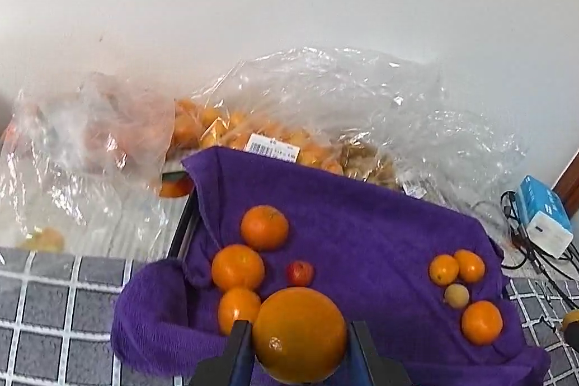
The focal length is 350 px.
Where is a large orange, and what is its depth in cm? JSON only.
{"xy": [300, 328], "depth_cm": 10.8}
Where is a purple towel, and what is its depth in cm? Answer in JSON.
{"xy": [371, 241], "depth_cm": 34.8}
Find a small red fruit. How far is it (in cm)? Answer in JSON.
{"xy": [300, 272], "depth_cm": 27.4}
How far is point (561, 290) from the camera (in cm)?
42.2
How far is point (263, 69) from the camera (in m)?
0.344
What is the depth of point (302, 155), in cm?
37.0
